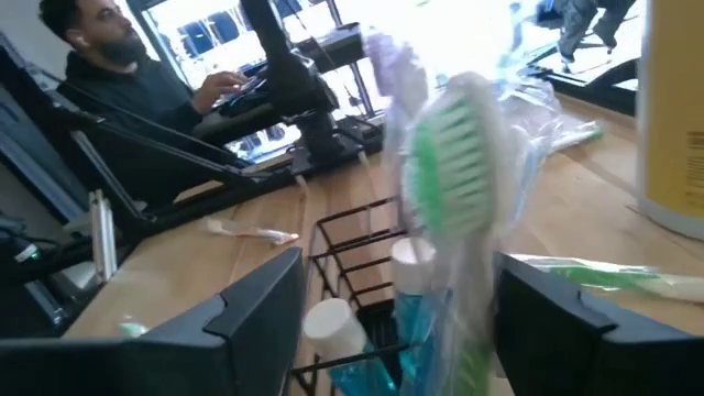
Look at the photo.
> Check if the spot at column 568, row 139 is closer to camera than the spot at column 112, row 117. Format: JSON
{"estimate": true}
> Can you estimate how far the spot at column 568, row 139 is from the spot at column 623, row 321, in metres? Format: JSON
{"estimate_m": 0.393}
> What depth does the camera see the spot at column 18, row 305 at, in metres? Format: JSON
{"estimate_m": 2.119}
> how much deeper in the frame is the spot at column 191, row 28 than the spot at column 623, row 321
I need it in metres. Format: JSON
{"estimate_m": 2.948}
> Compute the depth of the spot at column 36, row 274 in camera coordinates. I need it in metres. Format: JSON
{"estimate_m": 0.634}
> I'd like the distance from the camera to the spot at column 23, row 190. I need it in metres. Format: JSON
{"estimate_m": 2.141}
